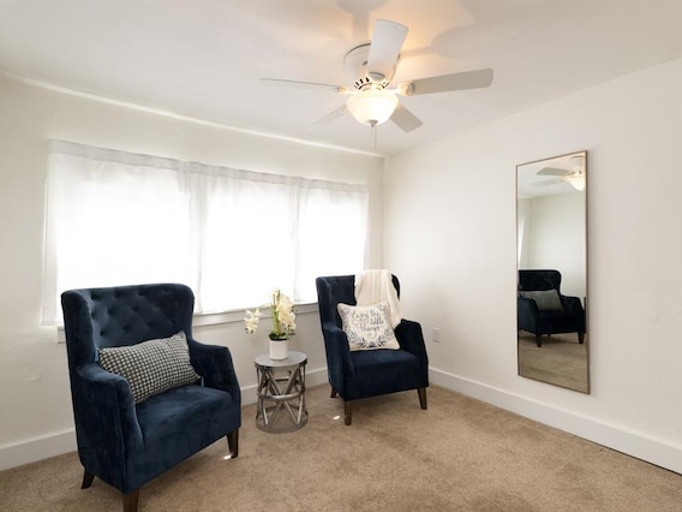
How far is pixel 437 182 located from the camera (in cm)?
368

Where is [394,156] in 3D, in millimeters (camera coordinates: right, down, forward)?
(581, -1081, 4176)

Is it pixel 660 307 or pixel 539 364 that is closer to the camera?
pixel 660 307

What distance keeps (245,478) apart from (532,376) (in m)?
2.16

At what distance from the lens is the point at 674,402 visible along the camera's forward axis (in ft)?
7.35

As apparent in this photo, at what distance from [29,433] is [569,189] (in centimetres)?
388

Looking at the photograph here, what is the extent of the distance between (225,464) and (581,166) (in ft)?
9.86

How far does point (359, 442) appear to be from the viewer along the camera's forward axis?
2.55 m

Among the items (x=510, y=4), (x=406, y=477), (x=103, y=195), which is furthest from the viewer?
(x=103, y=195)

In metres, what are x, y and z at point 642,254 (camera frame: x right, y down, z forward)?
(1.85, -0.01, 2.36)

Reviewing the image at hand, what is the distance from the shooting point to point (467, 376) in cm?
341

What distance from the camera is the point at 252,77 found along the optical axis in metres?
2.36

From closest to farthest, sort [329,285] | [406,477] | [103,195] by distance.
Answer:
[406,477] < [103,195] < [329,285]

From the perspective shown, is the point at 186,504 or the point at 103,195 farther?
the point at 103,195

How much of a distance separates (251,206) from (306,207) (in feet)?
1.84

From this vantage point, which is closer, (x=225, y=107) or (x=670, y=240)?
(x=670, y=240)

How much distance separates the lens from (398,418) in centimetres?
289

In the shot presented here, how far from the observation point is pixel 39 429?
2382 mm

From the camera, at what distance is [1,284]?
7.52 feet

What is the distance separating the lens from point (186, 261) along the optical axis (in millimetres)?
2992

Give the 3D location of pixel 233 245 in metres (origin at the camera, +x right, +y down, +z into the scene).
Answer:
(-0.91, -0.09, 3.21)

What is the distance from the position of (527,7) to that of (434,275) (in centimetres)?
239

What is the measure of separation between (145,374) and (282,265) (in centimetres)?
162
